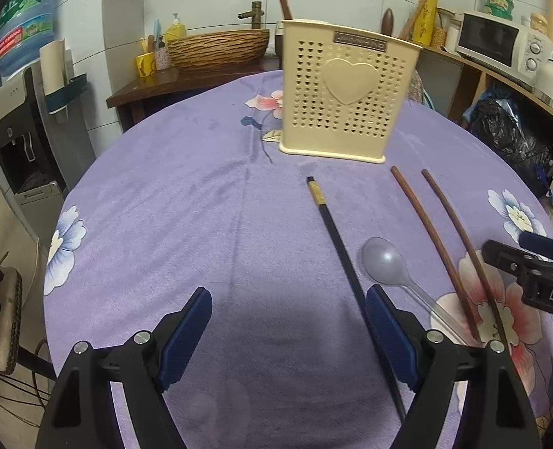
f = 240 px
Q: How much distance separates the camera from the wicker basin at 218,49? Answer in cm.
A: 58.7 centimetres.
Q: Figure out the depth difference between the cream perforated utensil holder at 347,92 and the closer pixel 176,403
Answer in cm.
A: 10.6 centimetres.
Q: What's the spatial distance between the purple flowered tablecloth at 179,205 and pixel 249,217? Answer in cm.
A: 6.9 centimetres.
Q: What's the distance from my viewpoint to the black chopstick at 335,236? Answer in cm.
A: 18.6 centimetres.
